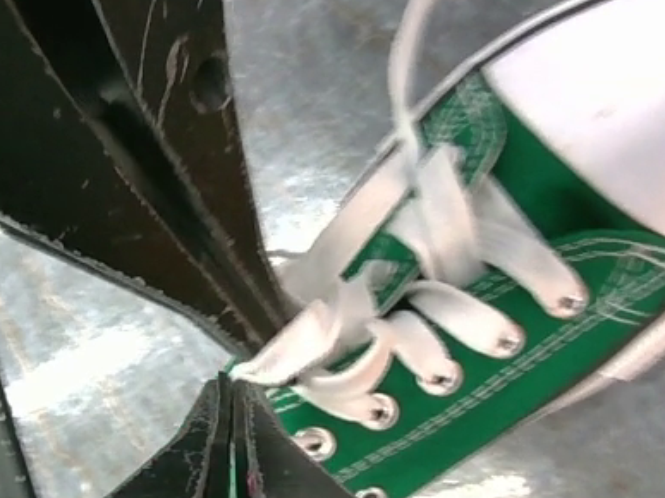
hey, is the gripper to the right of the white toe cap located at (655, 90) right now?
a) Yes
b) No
b
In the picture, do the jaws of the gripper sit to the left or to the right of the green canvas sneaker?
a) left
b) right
a
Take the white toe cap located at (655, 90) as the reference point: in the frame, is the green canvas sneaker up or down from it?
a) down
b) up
a
